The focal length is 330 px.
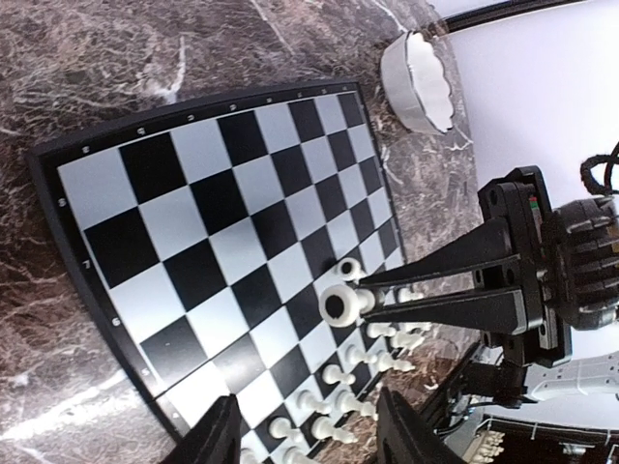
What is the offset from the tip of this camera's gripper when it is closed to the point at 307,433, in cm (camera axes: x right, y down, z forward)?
(0.2, 10.4, 13.8)

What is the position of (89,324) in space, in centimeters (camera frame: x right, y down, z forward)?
(-11.1, 4.8, 14.6)

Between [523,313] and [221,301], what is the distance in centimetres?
16.0

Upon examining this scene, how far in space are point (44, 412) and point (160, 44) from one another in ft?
0.740

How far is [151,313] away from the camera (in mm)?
156

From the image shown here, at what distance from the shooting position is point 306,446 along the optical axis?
0.228m

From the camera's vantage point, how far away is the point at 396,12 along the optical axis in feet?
1.357

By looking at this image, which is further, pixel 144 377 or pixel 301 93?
pixel 301 93

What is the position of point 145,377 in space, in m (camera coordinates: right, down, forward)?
(-0.082, 0.076, 0.151)

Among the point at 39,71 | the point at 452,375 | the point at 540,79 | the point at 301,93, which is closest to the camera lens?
the point at 39,71

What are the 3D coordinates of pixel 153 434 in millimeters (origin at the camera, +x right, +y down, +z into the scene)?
(-90, 123, 163)

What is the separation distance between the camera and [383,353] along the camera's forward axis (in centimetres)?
29.9

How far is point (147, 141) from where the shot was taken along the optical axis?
6.19 inches

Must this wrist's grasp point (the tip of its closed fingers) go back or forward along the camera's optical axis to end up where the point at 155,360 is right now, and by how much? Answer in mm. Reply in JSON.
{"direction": "forward", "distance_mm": 63}

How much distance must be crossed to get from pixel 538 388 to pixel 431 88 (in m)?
0.480

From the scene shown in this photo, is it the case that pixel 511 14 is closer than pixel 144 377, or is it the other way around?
pixel 144 377

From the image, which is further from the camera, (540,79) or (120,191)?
(540,79)

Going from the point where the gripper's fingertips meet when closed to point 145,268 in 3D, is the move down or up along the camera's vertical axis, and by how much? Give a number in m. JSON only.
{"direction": "up", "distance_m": 0.036}

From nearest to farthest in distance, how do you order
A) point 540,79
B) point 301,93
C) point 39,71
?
point 39,71 < point 301,93 < point 540,79

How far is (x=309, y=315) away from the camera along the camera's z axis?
237 mm

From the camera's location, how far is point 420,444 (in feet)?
0.201

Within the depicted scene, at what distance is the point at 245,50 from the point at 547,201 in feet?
0.731

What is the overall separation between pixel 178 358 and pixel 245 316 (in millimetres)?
50

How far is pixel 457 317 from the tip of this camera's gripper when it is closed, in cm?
8.6

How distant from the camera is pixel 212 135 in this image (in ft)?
0.608

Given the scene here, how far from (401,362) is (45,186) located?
30.2 cm

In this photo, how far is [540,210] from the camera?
5.19 inches
